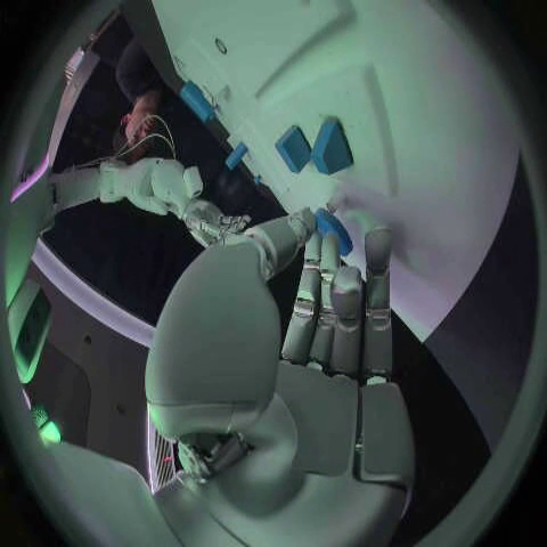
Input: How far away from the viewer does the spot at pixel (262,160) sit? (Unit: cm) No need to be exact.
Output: 20 cm from the camera.
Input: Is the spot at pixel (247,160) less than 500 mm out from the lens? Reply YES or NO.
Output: YES
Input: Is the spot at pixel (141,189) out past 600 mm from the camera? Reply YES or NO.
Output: NO
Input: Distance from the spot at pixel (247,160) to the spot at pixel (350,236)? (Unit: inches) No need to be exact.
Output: Straight line: 8 in.
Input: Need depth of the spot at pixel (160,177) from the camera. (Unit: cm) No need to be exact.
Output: The spot at pixel (160,177) sits about 27 cm away.
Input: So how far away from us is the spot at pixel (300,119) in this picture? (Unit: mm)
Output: I'd say 76 mm.
